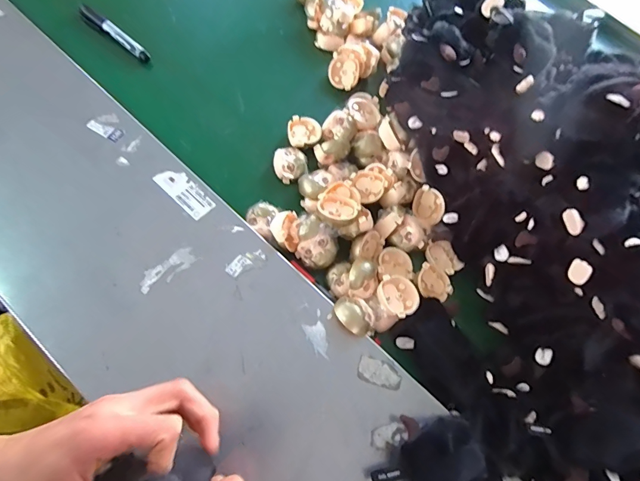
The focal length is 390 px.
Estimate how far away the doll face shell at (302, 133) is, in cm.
56.2
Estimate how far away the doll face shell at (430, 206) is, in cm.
53.5
